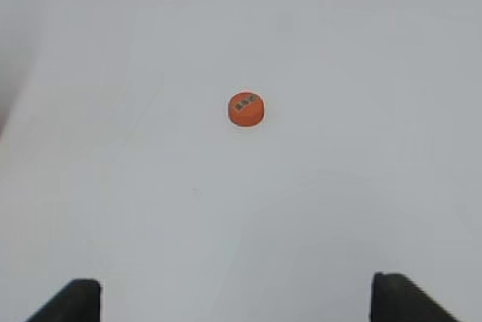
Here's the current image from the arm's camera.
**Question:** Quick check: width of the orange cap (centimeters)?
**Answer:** 2.6

